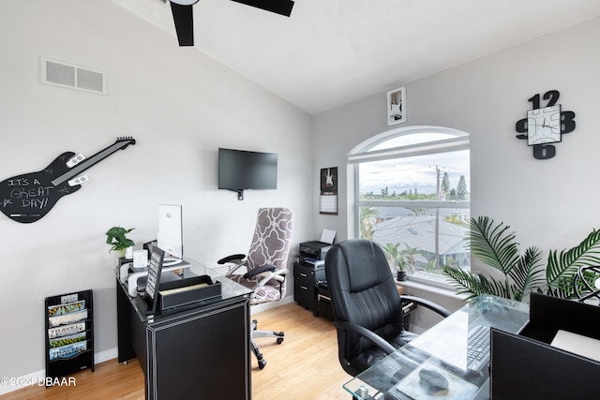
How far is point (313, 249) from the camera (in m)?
3.47
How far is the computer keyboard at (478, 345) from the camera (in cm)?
129.3
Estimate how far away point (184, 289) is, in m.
1.53
